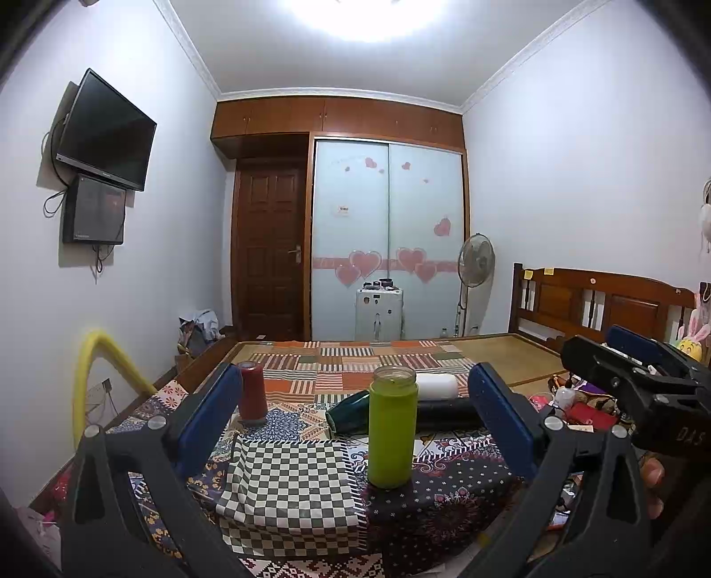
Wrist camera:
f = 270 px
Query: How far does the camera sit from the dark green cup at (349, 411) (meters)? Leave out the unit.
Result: 0.45
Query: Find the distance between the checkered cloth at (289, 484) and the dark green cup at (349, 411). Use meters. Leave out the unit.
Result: 0.18
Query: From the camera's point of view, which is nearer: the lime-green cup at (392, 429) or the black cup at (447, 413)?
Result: lime-green cup
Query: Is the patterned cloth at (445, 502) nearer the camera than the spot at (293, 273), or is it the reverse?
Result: patterned cloth at (445, 502)
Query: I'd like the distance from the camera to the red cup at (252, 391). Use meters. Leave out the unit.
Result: 0.46
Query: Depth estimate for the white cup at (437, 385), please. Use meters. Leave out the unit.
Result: 0.51
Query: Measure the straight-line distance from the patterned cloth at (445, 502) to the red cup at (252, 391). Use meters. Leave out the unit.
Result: 0.38
